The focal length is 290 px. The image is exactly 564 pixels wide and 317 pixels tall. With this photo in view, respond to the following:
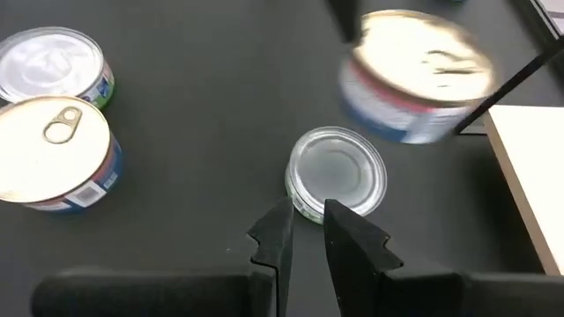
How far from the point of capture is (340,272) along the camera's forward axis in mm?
84

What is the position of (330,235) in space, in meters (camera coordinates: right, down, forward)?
(0.014, 0.025, 0.093)

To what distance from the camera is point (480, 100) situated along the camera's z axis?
158 mm

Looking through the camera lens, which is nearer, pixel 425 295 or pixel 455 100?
pixel 425 295

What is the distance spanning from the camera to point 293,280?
0.23 meters

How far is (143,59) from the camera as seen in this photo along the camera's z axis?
301 millimetres

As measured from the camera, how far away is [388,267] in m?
0.06

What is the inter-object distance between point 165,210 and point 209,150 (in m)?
0.07

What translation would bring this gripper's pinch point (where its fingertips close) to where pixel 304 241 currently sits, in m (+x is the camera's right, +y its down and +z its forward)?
(0.005, 0.052, 0.137)

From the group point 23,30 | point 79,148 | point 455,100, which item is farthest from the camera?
point 23,30

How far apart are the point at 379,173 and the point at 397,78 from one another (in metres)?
0.11

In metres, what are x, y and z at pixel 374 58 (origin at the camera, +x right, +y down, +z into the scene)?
(0.051, -0.058, 0.164)

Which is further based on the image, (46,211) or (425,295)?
(46,211)

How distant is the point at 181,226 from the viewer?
23.5 cm

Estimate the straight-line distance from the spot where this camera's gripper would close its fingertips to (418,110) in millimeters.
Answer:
89

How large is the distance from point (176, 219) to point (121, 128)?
104 mm

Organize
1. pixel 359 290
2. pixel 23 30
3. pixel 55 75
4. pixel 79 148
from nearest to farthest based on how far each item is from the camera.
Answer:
pixel 359 290 → pixel 79 148 → pixel 55 75 → pixel 23 30

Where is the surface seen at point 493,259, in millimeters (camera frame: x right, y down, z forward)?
(196, 95, 268)

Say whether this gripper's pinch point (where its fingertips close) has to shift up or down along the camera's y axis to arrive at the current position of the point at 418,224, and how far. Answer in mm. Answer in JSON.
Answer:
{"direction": "down", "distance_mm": 43}

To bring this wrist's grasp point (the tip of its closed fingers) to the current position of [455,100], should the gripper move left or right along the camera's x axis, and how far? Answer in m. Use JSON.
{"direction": "right", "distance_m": 0.079}

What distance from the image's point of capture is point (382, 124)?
172mm

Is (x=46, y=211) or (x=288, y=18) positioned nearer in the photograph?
(x=46, y=211)

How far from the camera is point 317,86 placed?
12.74 inches

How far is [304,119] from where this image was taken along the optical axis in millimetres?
301

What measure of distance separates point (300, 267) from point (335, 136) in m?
0.12

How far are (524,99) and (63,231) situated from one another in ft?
1.73

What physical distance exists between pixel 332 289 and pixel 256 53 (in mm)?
258
